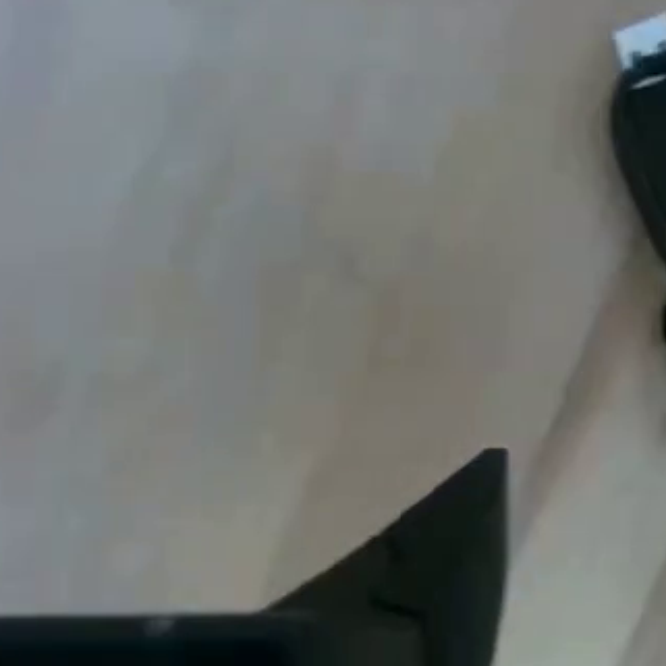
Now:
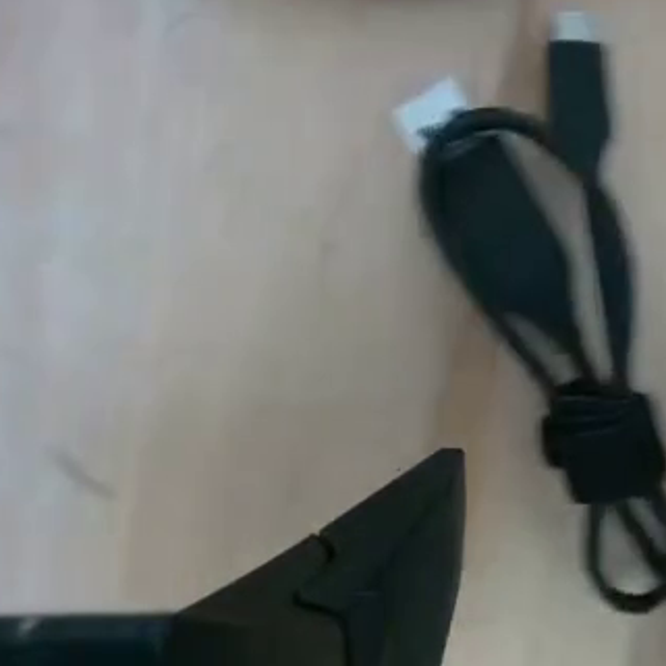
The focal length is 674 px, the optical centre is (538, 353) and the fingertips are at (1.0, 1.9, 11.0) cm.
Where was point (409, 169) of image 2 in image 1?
[619, 80]
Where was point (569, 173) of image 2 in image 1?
out of view
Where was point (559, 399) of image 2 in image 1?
out of view
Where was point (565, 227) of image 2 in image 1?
out of view
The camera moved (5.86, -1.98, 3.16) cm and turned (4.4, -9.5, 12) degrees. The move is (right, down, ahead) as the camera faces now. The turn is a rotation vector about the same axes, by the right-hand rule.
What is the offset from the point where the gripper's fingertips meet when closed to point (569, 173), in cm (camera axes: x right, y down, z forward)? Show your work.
Same point in image 1: out of view, so can't triangulate
Depth ≈ 12.7 cm
Right of the camera = (x - centre x) × depth / focal length = (569 - 538) × 12.7 / 674 = 0.6 cm
Down from the camera = (y - centre y) × depth / focal length = (173 - 353) × 12.7 / 674 = -3.4 cm
Offset = (right, down, depth) - fingertips = (0.6, -3.4, 12.7) - (1.0, 1.9, 11.0) = (-0.4, -5.3, 1.7) cm
If I closed now, would that point be between the fingertips? no
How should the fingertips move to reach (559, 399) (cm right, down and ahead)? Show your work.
Same point in image 1: out of view, so can't triangulate
Depth ≈ 12.4 cm
Right of the camera = (x - centre x) × depth / focal length = (559 - 538) × 12.4 / 674 = 0.4 cm
Down from the camera = (y - centre y) × depth / focal length = (399 - 353) × 12.4 / 674 = 0.8 cm
Offset = (right, down, depth) - fingertips = (0.4, 0.8, 12.4) - (1.0, 1.9, 11.0) = (-0.6, -1.1, 1.4) cm
If I closed now, would that point be between the fingertips? no
